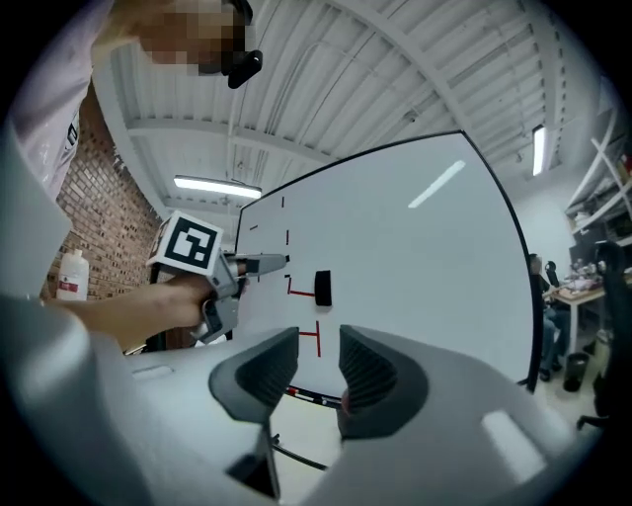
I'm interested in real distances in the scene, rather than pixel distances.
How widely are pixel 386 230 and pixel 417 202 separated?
0.444ft

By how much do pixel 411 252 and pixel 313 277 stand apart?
317 mm

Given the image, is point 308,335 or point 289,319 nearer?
point 308,335

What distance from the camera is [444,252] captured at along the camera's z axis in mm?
330

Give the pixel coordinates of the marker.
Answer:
[302, 395]

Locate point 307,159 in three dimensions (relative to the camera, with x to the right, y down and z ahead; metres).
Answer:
(-0.113, -1.149, 1.678)

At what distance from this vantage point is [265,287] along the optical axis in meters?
0.607

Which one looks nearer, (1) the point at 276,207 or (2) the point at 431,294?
(2) the point at 431,294

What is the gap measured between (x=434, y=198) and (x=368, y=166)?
10.45 inches

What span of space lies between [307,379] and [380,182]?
2.399ft

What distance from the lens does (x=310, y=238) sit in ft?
1.815

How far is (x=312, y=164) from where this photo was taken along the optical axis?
1760 millimetres

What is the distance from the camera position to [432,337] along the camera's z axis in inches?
11.62

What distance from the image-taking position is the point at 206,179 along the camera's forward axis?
149.7cm

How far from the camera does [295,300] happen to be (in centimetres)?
51.9

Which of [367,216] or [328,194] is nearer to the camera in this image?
[367,216]

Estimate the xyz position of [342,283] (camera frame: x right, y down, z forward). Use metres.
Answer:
(0.079, 0.097, 0.454)

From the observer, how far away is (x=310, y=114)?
1.254 metres
